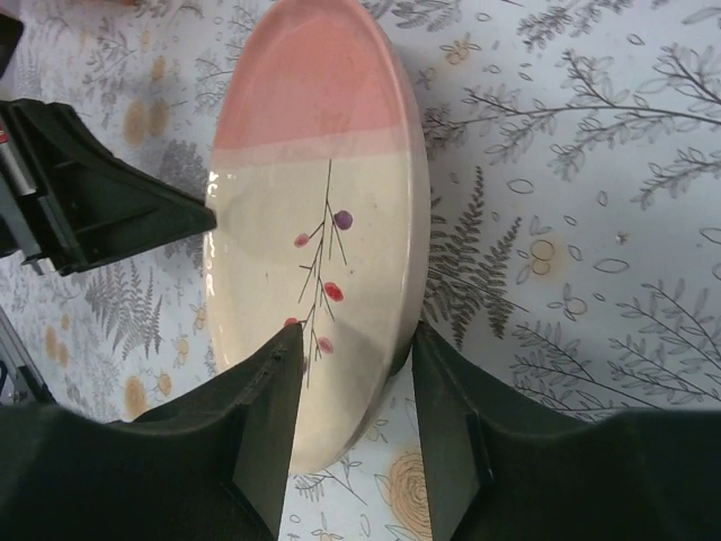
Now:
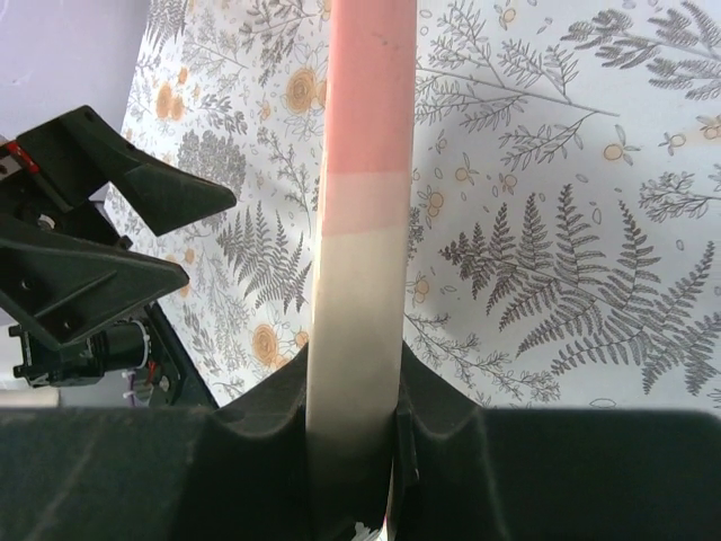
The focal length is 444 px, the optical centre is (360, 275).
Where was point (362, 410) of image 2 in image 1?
moved
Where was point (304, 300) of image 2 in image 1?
[161, 338]
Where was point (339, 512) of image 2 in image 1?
moved
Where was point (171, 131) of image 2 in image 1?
hidden
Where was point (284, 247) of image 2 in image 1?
[138, 287]
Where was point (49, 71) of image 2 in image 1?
out of view
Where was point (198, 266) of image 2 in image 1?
[73, 330]
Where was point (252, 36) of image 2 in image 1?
[93, 85]
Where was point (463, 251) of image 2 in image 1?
hidden
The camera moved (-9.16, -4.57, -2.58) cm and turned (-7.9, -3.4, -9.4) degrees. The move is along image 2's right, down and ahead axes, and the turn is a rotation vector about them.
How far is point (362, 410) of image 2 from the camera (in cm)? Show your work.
Match in image 1: it moved, so can't triangulate
Depth by eye: about 8.0 cm
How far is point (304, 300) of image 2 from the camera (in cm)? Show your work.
Match in image 1: (161, 338)
Lens distortion: small
Without the rotation = (161, 338) rotated by (7.9, 3.4, 9.4) degrees = (190, 246)
Disparity in x = 190 - 304 = -114 px
Pixels from centre = 190 - 360 = -170 px
Depth = (focal length * move right - pixels from centre * move ahead) / disparity = (444 * (-9.16) - (-170) * (-2.58)) / (-114) = (-4067.04 - 438.6) / (-114) = -4505.64 / (-114) = 39.5 cm
